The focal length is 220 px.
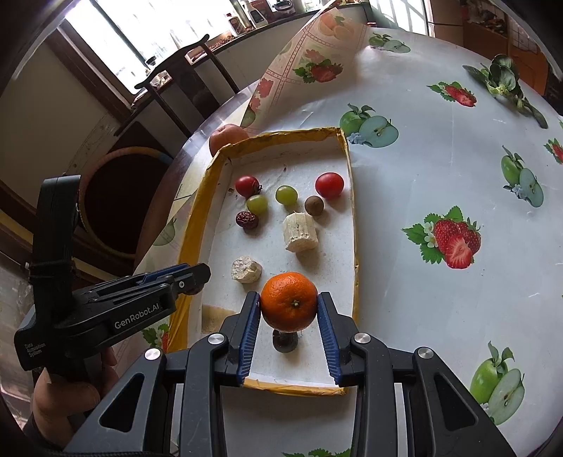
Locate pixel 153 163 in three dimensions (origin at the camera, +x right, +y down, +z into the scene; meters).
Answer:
(-0.792, -0.469, 1.055)

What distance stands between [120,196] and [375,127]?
1.42 metres

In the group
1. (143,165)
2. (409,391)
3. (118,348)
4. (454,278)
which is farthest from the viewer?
(143,165)

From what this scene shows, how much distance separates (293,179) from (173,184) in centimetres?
34.4

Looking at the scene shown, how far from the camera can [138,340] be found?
9.35 inches

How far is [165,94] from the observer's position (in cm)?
80.3

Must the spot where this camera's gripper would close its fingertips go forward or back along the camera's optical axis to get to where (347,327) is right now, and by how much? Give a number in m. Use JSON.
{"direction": "back", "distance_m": 0.044}

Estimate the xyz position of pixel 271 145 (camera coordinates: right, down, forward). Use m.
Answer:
(-0.022, -0.141, 0.290)

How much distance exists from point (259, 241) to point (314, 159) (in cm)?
13.6

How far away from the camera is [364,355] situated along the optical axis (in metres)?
0.07

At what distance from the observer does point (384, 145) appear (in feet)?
0.83

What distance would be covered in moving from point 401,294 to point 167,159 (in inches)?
52.69

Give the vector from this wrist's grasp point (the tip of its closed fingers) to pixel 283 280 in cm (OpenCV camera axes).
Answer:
(-0.3, -1.5, -0.5)

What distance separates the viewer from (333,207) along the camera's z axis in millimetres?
241

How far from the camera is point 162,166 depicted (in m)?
1.10

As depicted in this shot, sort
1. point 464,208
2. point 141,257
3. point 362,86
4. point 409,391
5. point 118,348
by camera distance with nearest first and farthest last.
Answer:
point 409,391, point 464,208, point 118,348, point 362,86, point 141,257

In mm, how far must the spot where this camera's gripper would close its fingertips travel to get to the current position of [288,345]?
74

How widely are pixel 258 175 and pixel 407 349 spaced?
287 millimetres

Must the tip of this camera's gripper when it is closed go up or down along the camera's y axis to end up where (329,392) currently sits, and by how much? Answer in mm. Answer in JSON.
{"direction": "down", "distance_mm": 79}

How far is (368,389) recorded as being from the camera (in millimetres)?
50

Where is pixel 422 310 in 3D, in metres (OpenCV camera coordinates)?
(0.127, 0.064, 0.167)

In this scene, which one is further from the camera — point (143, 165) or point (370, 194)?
point (143, 165)

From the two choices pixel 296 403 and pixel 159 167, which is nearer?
pixel 296 403

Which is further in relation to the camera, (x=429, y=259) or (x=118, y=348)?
(x=118, y=348)

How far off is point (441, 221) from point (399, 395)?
0.593 feet

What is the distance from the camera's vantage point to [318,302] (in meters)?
0.12

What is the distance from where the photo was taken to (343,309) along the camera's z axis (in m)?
0.19
